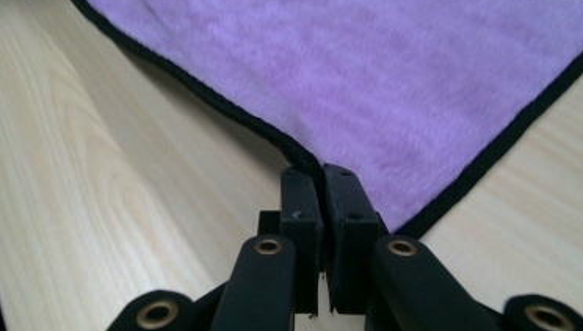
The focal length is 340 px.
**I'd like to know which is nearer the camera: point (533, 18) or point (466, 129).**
Should be point (466, 129).

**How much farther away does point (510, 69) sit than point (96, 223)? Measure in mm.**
Something like 42 mm.

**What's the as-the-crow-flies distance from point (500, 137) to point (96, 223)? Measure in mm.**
My estimate is 216 mm.

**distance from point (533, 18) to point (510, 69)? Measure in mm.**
Close to 61 mm.

